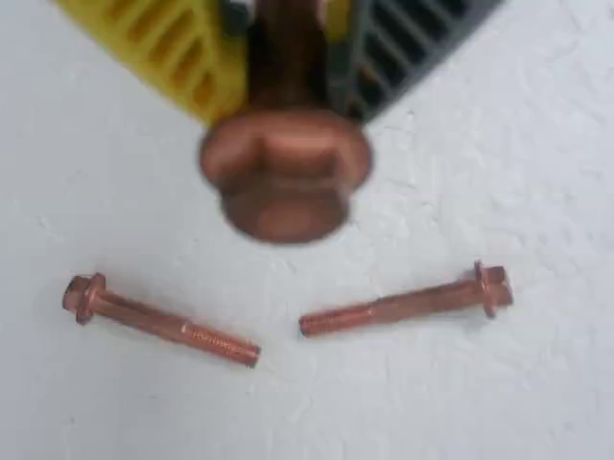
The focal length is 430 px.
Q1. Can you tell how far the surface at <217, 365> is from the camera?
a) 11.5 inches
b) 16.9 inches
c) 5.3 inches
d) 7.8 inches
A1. a)

